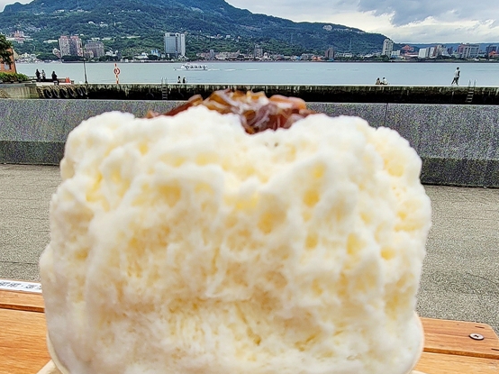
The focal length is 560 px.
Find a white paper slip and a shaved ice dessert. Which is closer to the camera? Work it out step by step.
White paper slip: pixel (5, 285), depth ≈ 43.9 cm
Shaved ice dessert: pixel (236, 261), depth ≈ 17.5 cm
Compare the depths: 17.5 < 43.9
Answer: shaved ice dessert
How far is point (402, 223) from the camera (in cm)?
20.2
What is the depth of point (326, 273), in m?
0.176
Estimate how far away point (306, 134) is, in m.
0.185
